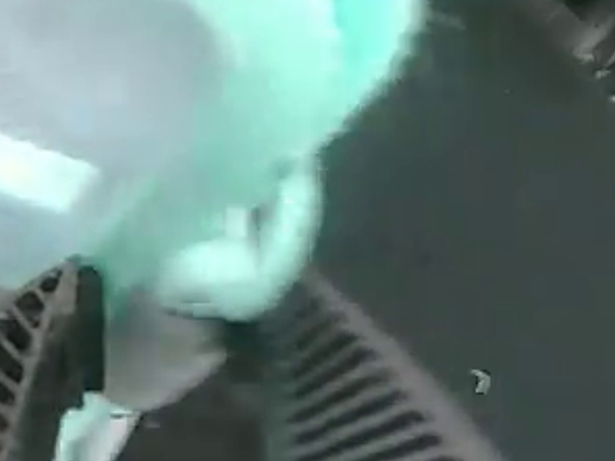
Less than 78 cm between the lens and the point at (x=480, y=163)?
Yep

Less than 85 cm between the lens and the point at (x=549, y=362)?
Yep

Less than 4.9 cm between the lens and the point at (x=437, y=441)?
Nope

